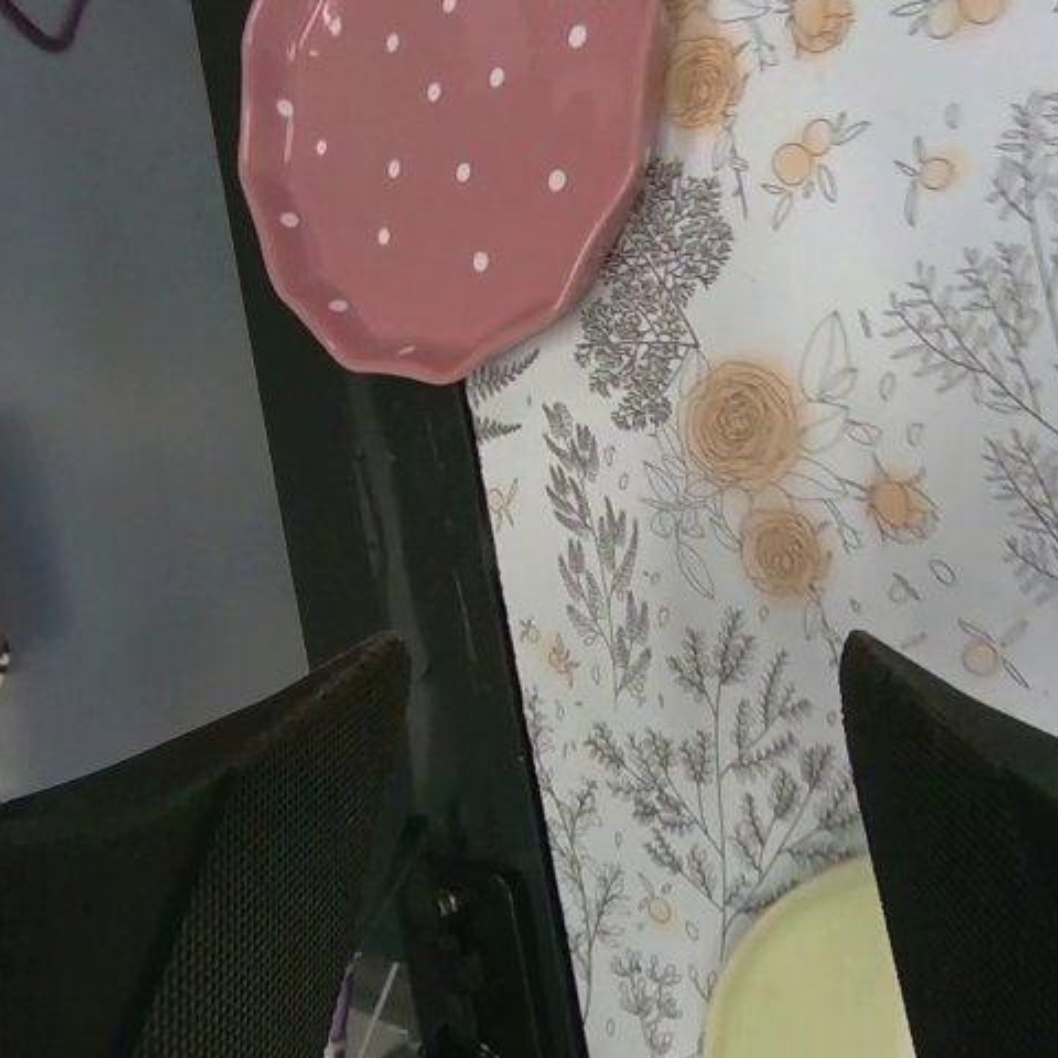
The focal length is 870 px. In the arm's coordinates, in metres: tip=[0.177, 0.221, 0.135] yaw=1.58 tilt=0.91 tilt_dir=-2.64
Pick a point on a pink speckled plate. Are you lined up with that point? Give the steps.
Pink speckled plate: at (444, 153)
Going straight down, the gripper lands at: (847, 565)
Error right in the picture ≈ -0.147 m
Error up in the picture ≈ 0.139 m
Picture right, in the arm's axes = (cos(yaw), sin(yaw)) = (cos(1.58), sin(1.58)) = (-0.009, 1.000)
Picture up, in the arm's axes = (-sin(yaw), cos(yaw)) = (-1.000, -0.009)
Move = error right * picture right + error up * picture up = -0.147 * (-0.009, 1.000) + 0.139 * (-1.000, -0.009) = (-0.138, -0.148) m
Goal = tip + move = (0.177, 0.221) + (-0.138, -0.148) = (0.039, 0.073) m
Distance to move = sqrt((-0.138)^2 + (-0.148)^2) = 0.202 m
Lined up (within 0.02 m)? 0.202 >= 0.02, so no
